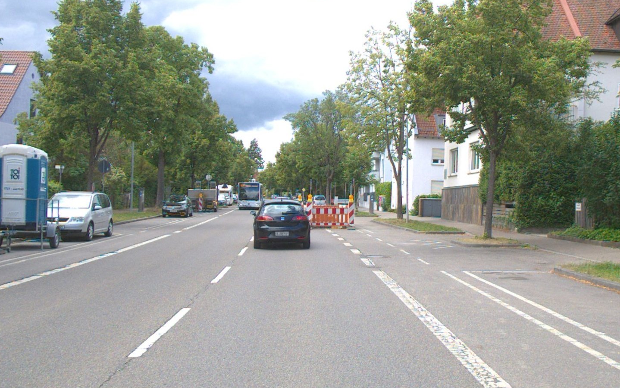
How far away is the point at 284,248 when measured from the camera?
70.7ft

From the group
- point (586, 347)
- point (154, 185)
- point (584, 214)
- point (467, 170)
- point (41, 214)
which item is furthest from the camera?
point (154, 185)

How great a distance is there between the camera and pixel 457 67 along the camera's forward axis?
21401mm

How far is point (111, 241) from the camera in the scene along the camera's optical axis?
24457mm

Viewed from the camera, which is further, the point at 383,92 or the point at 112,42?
the point at 383,92

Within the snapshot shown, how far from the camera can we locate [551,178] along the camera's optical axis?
3033 cm

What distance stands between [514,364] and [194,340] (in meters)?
3.37

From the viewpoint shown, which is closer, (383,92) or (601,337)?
(601,337)

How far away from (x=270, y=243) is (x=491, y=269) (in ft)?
23.3

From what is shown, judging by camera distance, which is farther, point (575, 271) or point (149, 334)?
point (575, 271)

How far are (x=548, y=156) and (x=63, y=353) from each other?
27.0m

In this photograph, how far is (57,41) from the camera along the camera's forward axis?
3588 cm

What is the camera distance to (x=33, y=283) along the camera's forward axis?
12619 millimetres

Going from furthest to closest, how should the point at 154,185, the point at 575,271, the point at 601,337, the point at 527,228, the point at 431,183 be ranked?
the point at 154,185 → the point at 431,183 → the point at 527,228 → the point at 575,271 → the point at 601,337

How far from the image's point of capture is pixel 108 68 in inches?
1295

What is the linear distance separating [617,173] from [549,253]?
15.1 feet

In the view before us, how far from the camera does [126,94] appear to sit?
111ft

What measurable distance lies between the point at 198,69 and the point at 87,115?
1001 inches

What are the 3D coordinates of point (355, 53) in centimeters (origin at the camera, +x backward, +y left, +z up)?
(-4242, -277, 815)

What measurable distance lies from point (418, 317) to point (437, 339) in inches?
58.0

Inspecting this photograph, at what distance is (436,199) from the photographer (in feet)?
176

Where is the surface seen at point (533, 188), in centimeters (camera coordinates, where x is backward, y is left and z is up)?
(-3038, -991, 24)

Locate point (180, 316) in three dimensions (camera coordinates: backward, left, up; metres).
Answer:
(-9.17, 1.69, -1.52)
